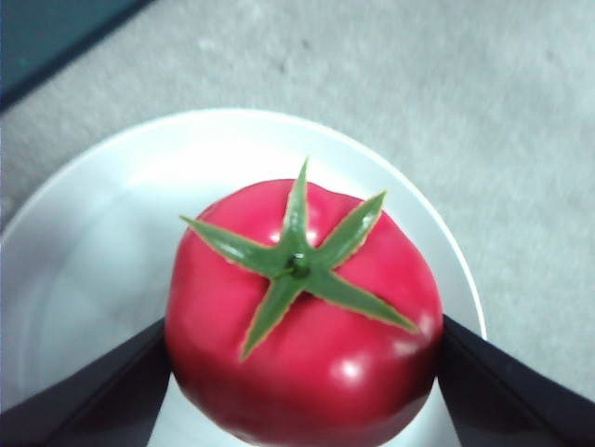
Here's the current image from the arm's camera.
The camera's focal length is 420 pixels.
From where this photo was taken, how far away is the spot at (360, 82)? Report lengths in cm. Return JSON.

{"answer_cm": 23.7}

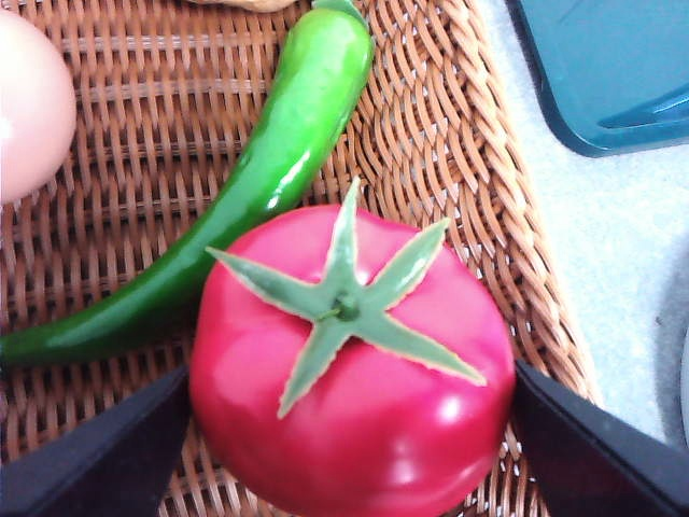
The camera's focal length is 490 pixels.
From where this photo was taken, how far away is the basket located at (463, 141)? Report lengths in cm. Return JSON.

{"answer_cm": 15.4}

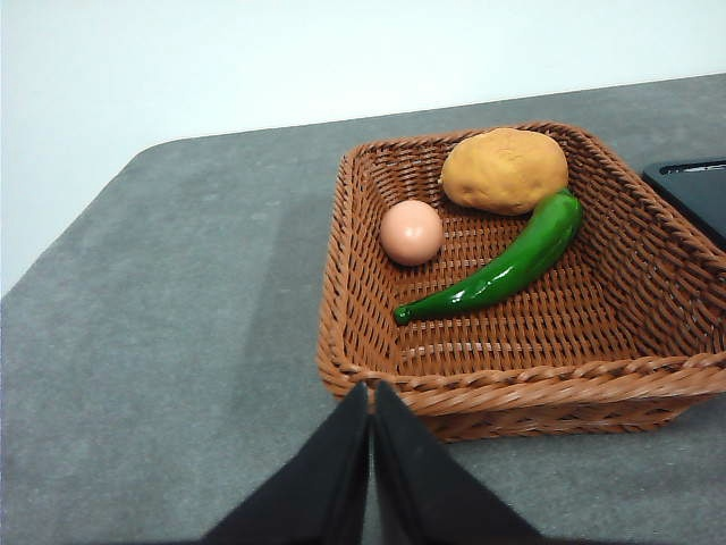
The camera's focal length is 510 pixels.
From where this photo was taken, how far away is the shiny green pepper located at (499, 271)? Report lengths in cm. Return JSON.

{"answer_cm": 31.0}

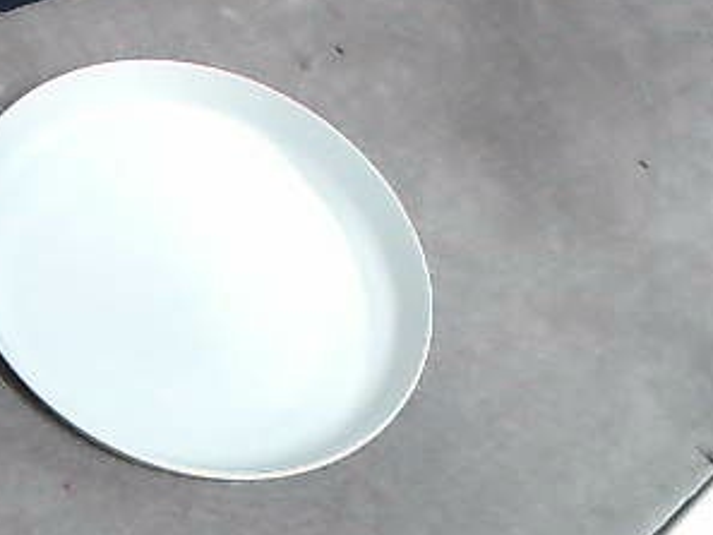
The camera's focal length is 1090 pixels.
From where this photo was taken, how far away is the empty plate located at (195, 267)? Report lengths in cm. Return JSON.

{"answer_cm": 42.5}

